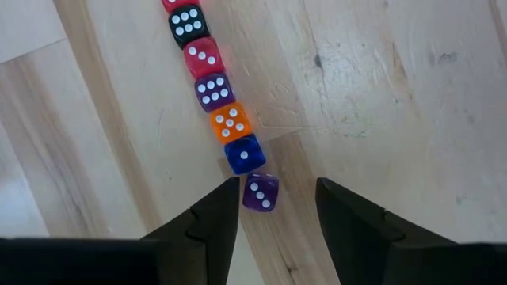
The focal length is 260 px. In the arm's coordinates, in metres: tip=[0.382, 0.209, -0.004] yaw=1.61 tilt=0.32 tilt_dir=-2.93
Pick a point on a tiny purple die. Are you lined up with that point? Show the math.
Tiny purple die: at (261, 192)
Spot straight below the gripper: (279, 186)
Error right in the image ≈ -0.008 m
Error up in the image ≈ -0.002 m
Image right, in the arm's axes = (cos(yaw), sin(yaw)) = (cos(1.61), sin(1.61)) = (-0.039, 0.999)
Image up, in the arm's axes = (-sin(yaw), cos(yaw)) = (-0.999, -0.039)
Move = error right * image right + error up * image up = -0.008 * (-0.039, 0.999) + (-0.002) * (-0.999, -0.039) = (0.002, -0.008) m
Target = tip + move = (0.382, 0.209) + (0.002, -0.008) = (0.384, 0.201) m
Distance to move = sqrt(0.002^2 + (-0.008)^2) = 0.008 m
Lined up (within 0.02 m)? 0.008 < 0.02, so yes
